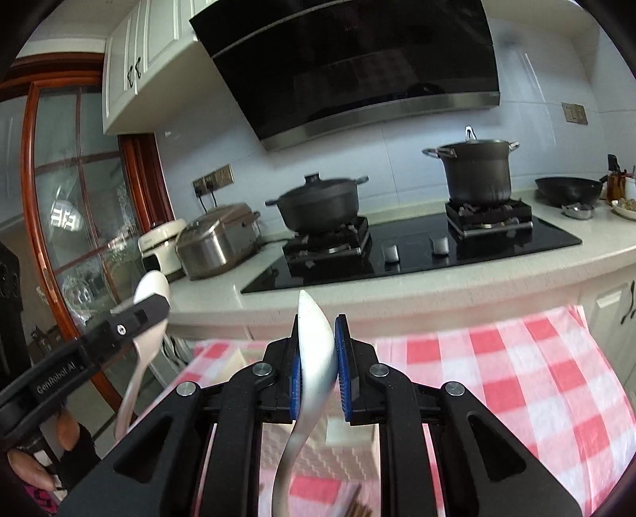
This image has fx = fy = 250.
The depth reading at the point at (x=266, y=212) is 1050 mm.
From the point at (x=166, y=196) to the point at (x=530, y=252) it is 1568 mm.
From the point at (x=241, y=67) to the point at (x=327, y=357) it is 872 mm.
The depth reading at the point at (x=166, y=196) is 1171 mm.
